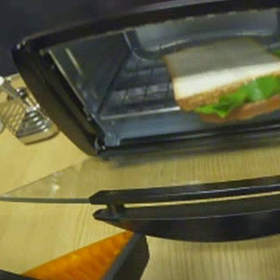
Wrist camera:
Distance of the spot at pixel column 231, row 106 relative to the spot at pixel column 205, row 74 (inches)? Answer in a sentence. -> A straight line from the spot at pixel column 205, row 74 to the spot at pixel column 231, row 106 would be 2.1 in long.
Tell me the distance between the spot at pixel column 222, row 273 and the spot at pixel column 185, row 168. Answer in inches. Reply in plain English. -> Straight-line distance, the spot at pixel column 222, row 273 to the spot at pixel column 185, row 168: 5.7 in.
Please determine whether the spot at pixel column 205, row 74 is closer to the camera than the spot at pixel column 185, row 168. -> yep
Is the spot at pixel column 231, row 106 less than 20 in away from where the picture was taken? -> yep
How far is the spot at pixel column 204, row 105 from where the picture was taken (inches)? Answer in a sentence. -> From where the picture was taken, the spot at pixel column 204, row 105 is about 10.0 in away.
